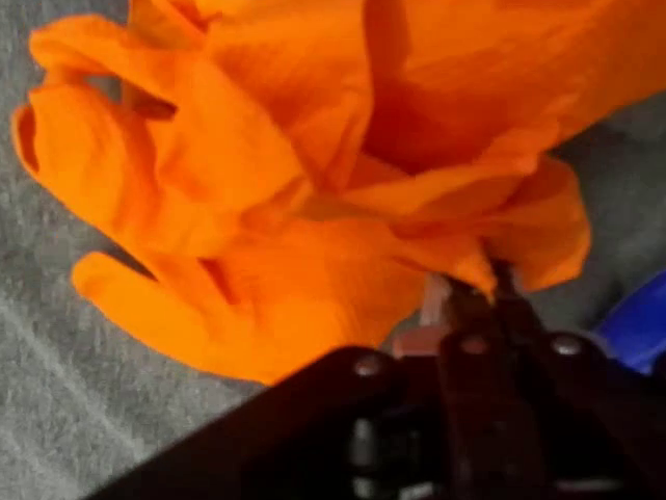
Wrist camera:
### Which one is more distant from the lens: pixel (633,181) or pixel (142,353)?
pixel (142,353)

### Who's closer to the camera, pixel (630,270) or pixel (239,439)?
pixel (239,439)

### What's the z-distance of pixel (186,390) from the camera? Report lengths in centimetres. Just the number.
24.9

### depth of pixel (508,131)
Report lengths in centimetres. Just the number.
15.3

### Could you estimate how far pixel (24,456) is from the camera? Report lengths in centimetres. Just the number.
28.8

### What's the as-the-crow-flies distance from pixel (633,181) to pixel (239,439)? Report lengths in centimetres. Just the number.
12.2

